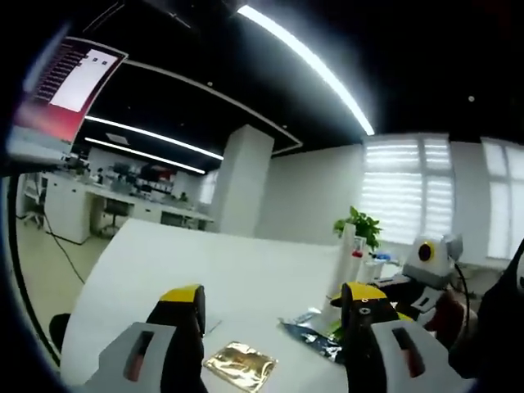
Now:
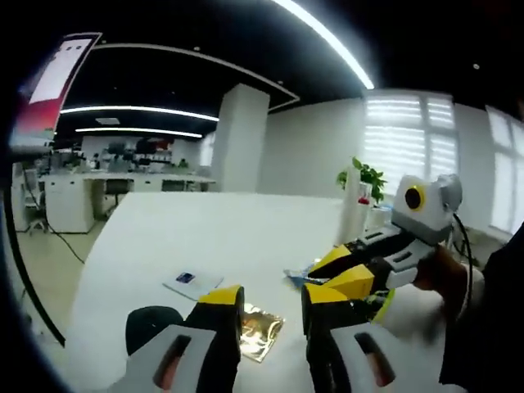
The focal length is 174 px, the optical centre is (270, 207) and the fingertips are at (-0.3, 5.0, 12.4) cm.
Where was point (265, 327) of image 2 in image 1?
[260, 366]
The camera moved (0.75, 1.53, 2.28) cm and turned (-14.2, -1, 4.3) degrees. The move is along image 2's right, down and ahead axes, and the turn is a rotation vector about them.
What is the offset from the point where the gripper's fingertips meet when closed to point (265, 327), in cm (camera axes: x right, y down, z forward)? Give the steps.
Same point in image 1: (260, 366)
Lens distortion: too large to triangulate
Depth ≈ 14.4 cm
Right of the camera ≈ -0.4 cm
Down from the camera ≈ 12.0 cm
From the fingertips = (right, down, depth) − fingertips = (-0.4, 12.0, 14.4) − (-0.3, 5.0, 12.4) = (-0.1, 7.0, 2.0) cm
Between the fingers? no
